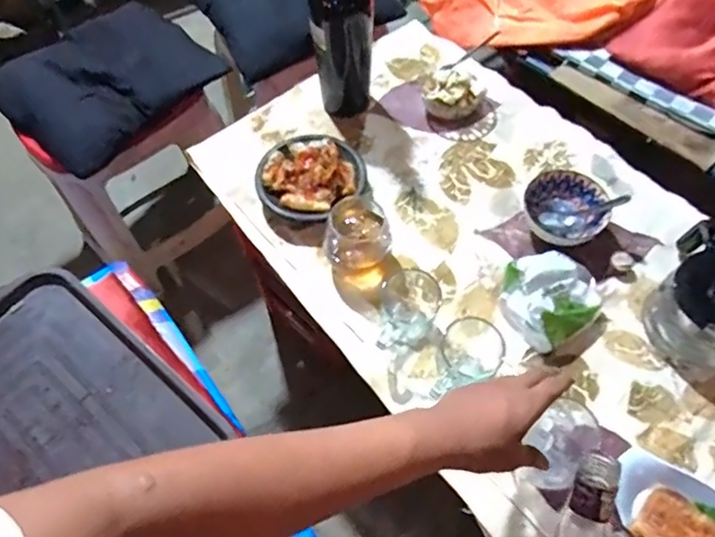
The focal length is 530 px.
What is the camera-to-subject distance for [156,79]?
100.1 cm

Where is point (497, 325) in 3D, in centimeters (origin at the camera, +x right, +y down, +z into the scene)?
(18.1, 7.4, 68.4)

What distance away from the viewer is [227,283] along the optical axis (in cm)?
124.2

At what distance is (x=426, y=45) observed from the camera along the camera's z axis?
36.18 inches

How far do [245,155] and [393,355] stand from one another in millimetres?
402

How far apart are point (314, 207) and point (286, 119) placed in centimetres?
20.7

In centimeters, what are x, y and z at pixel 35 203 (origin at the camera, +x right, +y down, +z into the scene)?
(-87.1, -17.7, 142.7)

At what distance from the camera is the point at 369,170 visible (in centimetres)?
79.8

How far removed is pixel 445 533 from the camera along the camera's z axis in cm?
100.0

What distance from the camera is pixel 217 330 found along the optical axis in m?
1.203

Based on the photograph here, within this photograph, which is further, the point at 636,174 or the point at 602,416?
the point at 636,174

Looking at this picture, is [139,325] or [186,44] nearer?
[139,325]

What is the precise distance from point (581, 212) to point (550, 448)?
12.55 inches

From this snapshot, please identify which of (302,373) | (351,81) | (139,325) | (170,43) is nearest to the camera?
(139,325)

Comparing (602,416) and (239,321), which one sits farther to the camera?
(239,321)

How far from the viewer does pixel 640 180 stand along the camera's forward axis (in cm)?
77.6

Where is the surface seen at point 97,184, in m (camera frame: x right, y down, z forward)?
(-0.459, -0.149, 0.931)

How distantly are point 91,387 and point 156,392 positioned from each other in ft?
0.258

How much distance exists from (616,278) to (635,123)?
0.451m

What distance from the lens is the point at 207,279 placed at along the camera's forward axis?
48.43 inches

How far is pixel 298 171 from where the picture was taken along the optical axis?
0.757 m

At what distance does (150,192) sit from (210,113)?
0.500 meters

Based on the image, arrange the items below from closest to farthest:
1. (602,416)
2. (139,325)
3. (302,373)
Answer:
(602,416), (139,325), (302,373)
